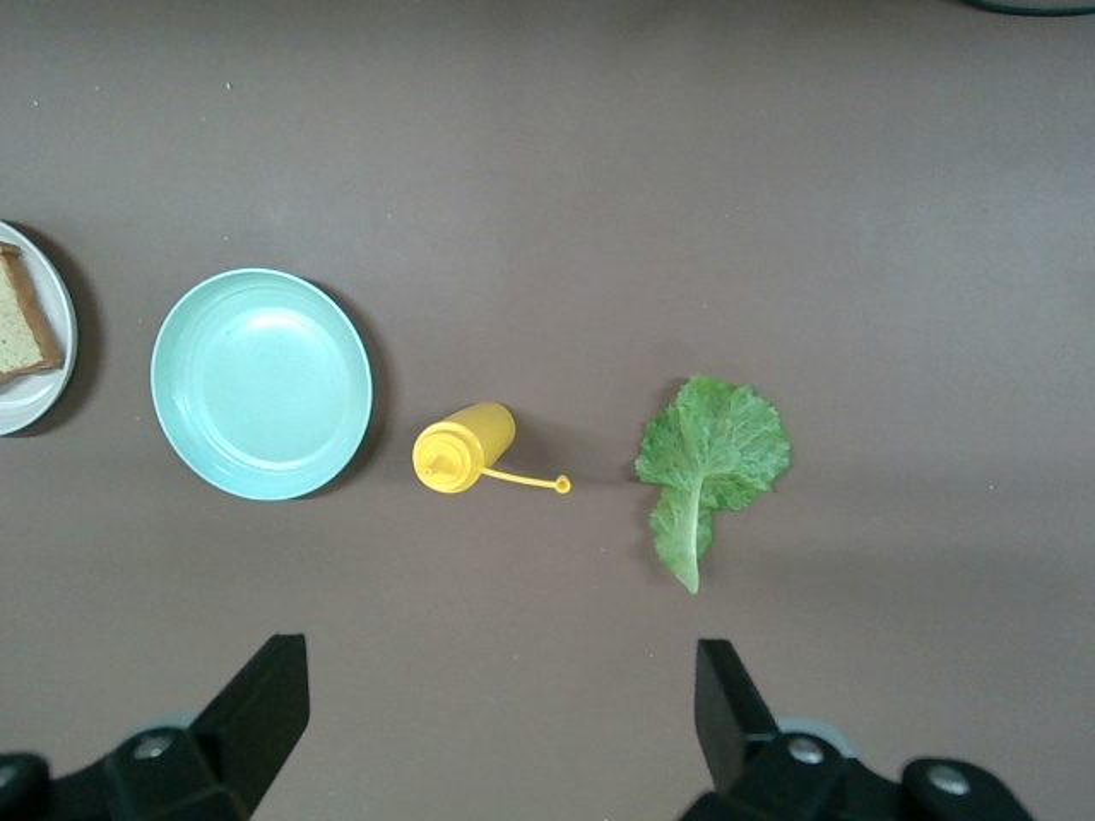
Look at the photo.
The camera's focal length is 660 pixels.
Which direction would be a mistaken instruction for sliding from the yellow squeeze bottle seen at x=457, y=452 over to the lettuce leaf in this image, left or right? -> Left
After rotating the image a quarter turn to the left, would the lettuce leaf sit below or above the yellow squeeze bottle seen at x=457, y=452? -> Above
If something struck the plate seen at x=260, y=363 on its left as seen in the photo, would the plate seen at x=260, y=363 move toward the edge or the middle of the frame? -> The middle
